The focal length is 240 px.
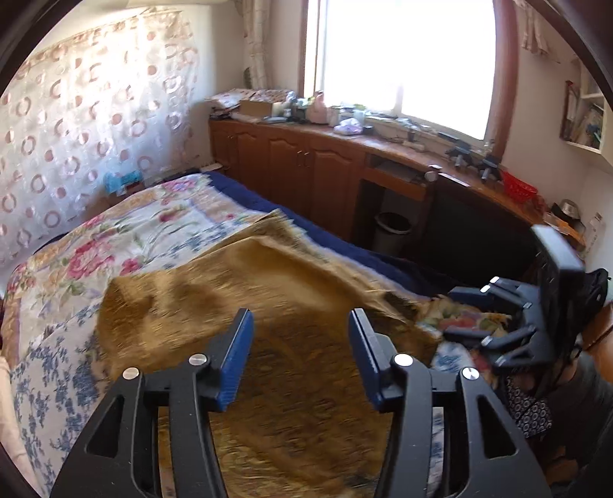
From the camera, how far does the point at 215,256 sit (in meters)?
0.26

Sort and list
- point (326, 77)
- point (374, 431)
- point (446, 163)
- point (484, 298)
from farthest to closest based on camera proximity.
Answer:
point (326, 77), point (446, 163), point (484, 298), point (374, 431)

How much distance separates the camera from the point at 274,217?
38.9 cm

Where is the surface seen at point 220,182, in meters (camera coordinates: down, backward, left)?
(-0.421, -1.220, 0.441)

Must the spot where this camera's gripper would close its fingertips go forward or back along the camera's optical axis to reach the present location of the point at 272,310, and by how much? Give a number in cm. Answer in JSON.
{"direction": "forward", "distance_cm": 7.6}

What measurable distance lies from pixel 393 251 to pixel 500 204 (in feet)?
3.16

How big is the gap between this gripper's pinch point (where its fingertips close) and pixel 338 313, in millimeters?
87

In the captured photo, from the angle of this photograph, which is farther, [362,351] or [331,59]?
[331,59]

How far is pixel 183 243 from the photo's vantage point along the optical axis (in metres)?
0.78

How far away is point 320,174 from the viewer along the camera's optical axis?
1349 mm

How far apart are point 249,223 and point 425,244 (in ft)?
2.17

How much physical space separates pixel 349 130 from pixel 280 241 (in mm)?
1167

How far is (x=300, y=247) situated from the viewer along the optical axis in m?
0.34

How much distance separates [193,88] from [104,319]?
202.2cm

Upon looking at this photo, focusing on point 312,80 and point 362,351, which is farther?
point 312,80

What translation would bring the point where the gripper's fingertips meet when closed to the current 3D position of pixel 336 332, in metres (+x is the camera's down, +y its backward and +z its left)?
(0.032, -0.073, -0.033)

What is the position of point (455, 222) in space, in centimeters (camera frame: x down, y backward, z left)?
(-10.8, -61.1, -47.8)

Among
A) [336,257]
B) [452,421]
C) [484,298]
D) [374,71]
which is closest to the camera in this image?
[452,421]

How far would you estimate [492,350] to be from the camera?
0.15 m

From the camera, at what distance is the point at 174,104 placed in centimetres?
138.7

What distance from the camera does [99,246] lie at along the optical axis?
28.90 inches

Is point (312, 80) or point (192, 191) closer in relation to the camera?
point (192, 191)

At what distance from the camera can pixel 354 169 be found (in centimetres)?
119.8

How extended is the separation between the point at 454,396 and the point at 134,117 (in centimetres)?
205.9

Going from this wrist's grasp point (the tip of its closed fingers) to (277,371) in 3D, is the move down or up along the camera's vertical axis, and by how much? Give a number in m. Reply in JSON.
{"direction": "down", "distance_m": 0.066}

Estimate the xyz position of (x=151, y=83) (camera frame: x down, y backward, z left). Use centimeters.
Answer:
(-131.2, -114.7, 111.8)

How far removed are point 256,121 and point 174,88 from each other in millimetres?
787
